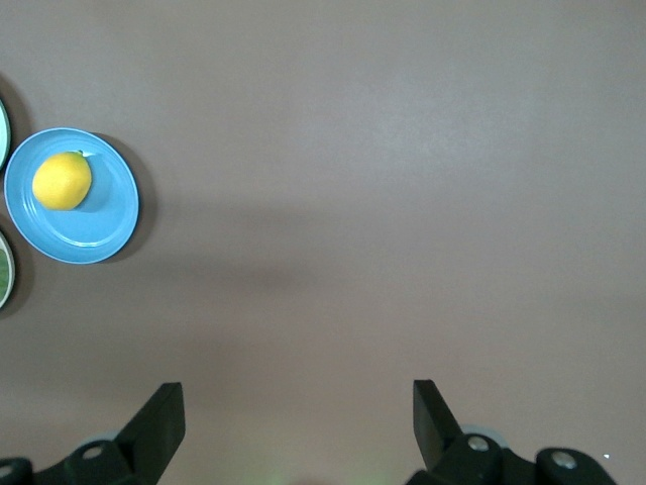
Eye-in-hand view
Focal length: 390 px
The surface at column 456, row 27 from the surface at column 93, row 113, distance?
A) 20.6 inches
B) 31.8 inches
A
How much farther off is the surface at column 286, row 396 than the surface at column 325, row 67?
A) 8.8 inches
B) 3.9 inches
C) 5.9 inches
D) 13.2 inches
B
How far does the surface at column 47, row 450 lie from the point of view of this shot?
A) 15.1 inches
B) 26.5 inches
B
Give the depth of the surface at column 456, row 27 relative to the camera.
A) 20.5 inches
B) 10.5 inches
A
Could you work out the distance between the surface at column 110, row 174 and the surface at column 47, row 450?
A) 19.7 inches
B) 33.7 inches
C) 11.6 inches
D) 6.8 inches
A
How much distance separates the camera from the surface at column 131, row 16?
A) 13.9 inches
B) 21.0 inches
B
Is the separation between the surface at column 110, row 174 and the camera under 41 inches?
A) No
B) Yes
B
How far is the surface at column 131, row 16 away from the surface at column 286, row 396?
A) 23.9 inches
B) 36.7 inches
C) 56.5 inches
A
